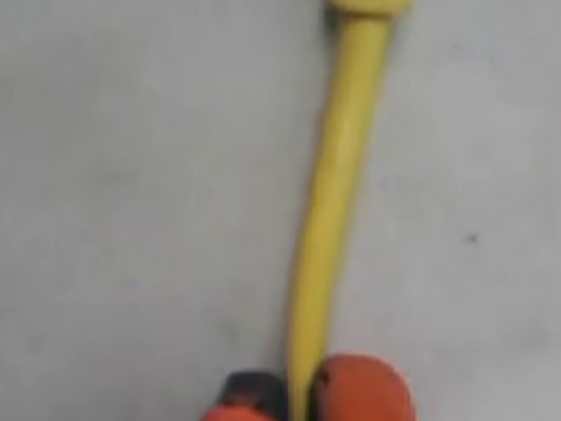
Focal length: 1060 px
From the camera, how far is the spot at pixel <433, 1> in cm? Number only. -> 12.9
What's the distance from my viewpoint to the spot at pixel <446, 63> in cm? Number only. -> 13.2
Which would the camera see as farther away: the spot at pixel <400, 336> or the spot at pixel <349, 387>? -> spot at pixel <400, 336>
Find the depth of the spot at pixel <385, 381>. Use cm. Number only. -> 12.8
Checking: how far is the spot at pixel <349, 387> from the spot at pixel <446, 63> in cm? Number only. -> 4.4
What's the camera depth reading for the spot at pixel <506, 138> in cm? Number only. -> 13.6
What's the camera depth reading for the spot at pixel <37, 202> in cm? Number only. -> 12.4
